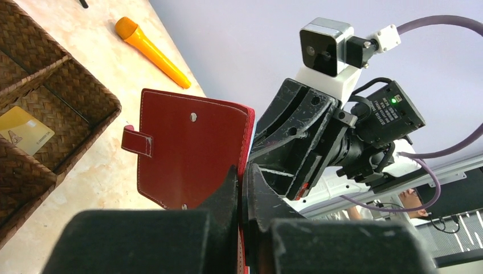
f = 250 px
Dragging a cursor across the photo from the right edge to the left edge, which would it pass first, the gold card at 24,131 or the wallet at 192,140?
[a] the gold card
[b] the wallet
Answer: b
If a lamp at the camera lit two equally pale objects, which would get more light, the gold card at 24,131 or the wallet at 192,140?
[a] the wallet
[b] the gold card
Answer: a
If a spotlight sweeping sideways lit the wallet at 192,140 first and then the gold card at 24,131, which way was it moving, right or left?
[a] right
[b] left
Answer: b
